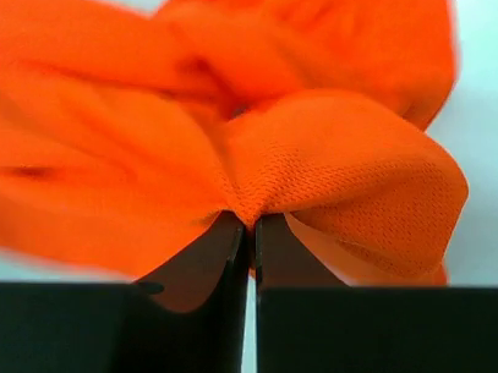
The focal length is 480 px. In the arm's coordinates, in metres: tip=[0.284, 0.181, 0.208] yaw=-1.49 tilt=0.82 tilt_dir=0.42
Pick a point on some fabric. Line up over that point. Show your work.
Fabric: at (337, 176)
Going straight down, the gripper lands at: (360, 137)
Offset right in the picture: about 0.027 m (measured in the arm's xy plane; from this camera angle, the point appears left of the landing spot)
Offset up in the picture: about 0.011 m (measured in the arm's xy plane; from this camera angle, the point appears below the landing spot)
Picture right, in the arm's axes = (cos(yaw), sin(yaw)) = (cos(-1.49), sin(-1.49)) = (0.081, -0.997)
Picture up, in the arm's axes = (-sin(yaw), cos(yaw)) = (0.997, 0.081)
Move = offset right * picture right + offset up * picture up = 0.027 * (0.081, -0.997) + 0.011 * (0.997, 0.081) = (0.013, -0.026) m
New position = tip + move = (0.284, 0.181) + (0.013, -0.026) = (0.297, 0.155) m
Distance to move = sqrt(0.013^2 + (-0.026)^2) = 0.029 m
Lined up before the move (within 0.02 m)? 0.029 >= 0.02, so no
